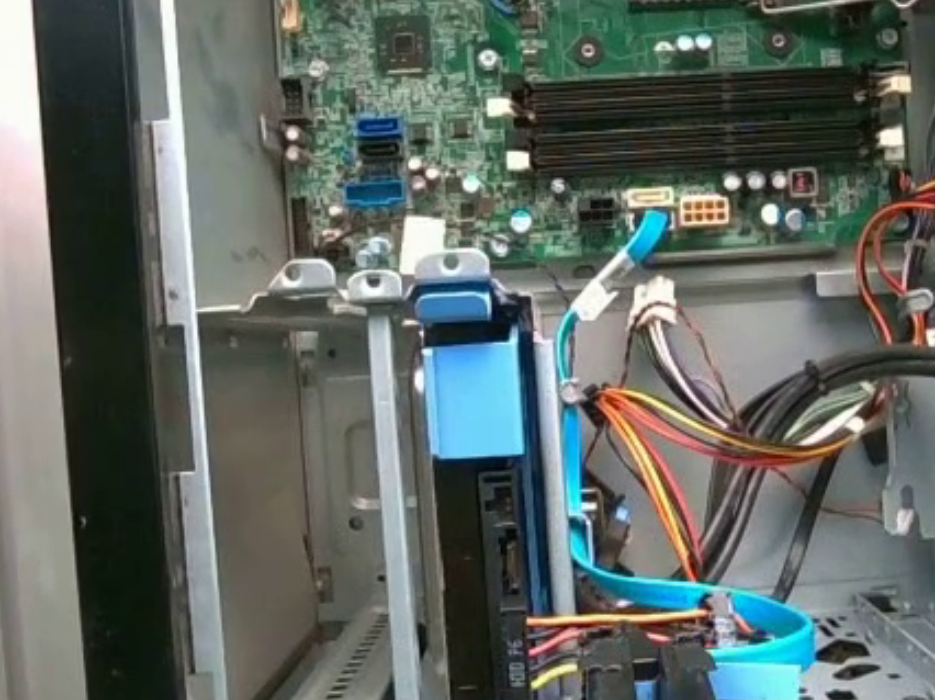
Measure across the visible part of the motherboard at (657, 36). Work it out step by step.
Real size ~ 24.4 cm
Edges: (279, 46), (900, 31)
Size in pixels = sqrt((900 - 279)**2 + (46 - 31)**2) = 621 px
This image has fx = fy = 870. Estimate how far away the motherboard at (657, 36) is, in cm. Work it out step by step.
Distance = focal length * real size / size in pixels = 870 * 24.4 / 621 = 34.2 cm
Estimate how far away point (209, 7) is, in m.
0.276
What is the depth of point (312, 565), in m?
0.346
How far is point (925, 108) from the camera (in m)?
0.350
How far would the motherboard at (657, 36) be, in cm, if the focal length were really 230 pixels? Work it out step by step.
Distance = focal length * real size / size in pixels = 230 * 24.4 / 621 = 9.0 cm
